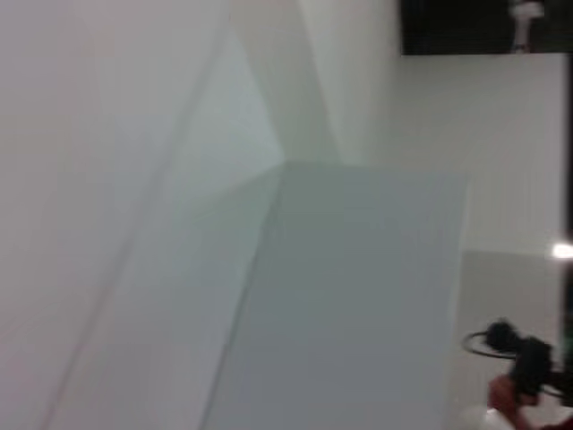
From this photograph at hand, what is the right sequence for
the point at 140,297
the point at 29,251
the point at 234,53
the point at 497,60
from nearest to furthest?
the point at 29,251 < the point at 140,297 < the point at 234,53 < the point at 497,60

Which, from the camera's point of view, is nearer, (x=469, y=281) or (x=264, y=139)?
(x=264, y=139)

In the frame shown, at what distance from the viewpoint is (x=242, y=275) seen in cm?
102.0

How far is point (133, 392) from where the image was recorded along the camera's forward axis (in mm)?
710

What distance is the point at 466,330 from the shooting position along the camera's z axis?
76.84 inches

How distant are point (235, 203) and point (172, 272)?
0.756ft

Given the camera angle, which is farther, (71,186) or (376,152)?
(376,152)

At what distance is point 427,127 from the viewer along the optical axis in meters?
2.449

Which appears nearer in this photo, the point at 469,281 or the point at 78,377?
the point at 78,377

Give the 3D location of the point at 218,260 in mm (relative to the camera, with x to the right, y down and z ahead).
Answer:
(-104, 72, 922)

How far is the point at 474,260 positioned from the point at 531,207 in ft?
1.080

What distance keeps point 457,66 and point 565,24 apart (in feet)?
1.759

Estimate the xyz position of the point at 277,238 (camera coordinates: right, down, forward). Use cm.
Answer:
(-0.7, 4.4, 112.8)

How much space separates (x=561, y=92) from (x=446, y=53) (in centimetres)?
54.6

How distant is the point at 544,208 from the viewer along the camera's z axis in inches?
84.40

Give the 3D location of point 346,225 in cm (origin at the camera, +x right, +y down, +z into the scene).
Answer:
(13.5, 1.6, 111.7)

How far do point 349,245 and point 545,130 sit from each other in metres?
1.637

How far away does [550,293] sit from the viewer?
1.961 m

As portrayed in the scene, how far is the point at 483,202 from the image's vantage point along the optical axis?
7.223 feet

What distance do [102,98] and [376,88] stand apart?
5.710 feet

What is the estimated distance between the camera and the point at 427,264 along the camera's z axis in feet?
3.410

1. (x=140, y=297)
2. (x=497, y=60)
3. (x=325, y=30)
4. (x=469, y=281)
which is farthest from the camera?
(x=497, y=60)

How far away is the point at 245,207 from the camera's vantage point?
1016 millimetres
